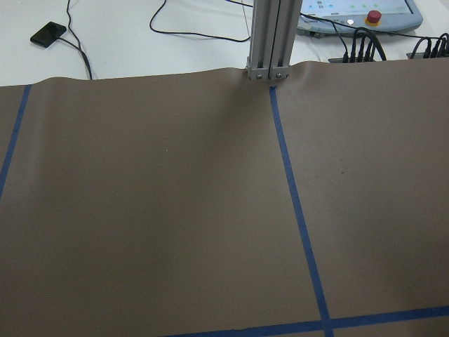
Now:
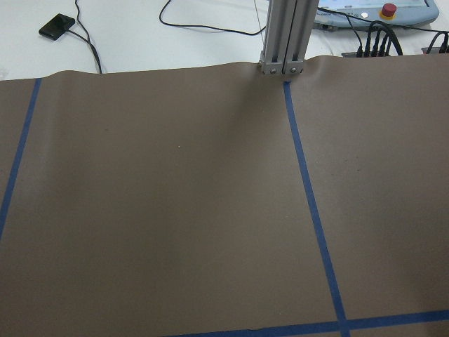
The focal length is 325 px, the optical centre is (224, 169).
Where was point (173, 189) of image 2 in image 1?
[160, 192]
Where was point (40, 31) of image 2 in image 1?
[31, 39]
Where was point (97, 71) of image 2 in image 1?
[87, 78]
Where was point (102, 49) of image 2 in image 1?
[92, 56]
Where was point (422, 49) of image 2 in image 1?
[407, 54]
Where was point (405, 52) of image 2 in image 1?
[388, 57]
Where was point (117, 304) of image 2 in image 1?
[104, 306]
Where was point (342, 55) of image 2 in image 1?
[328, 60]
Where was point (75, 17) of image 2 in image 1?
[66, 25]
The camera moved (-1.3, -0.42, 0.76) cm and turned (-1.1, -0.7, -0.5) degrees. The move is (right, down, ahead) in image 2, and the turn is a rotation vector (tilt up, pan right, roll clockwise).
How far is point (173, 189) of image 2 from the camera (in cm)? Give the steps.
Same point in image 1: (160, 192)
Lens distortion: small
Corrected for the turn = (160, 192) rotated by (1.1, 0.7, 0.5) degrees = (164, 185)
Shift in x = 164 - 173 = -9 px, too small to triangulate
Depth ≈ 43.5 cm
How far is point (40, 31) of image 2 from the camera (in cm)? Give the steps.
Same point in image 1: (31, 39)
Lens distortion: small
Corrected for the turn = (31, 39) rotated by (1.1, 0.7, 0.5) degrees = (36, 31)
Shift in x = 36 - 40 = -4 px, too small to triangulate
Depth ≈ 73.4 cm
